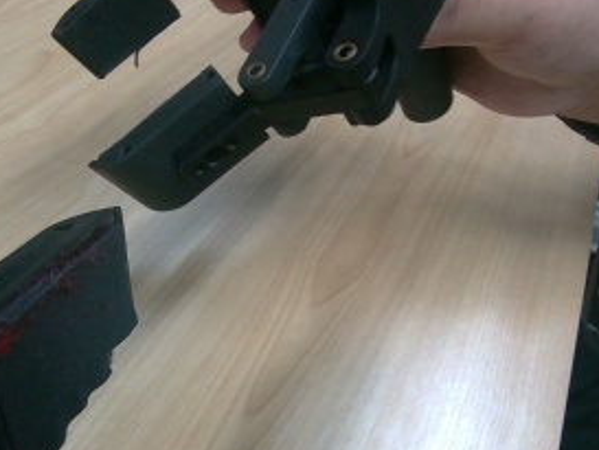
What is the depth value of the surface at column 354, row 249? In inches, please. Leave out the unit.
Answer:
10.0
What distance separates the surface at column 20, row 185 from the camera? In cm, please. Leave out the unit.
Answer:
23.9
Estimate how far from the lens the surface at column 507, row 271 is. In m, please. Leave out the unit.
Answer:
0.266
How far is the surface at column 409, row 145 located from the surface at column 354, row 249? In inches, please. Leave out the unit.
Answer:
3.9
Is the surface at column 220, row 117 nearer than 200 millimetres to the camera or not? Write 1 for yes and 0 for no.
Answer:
1
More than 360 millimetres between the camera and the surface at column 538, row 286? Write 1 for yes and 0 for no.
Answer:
0
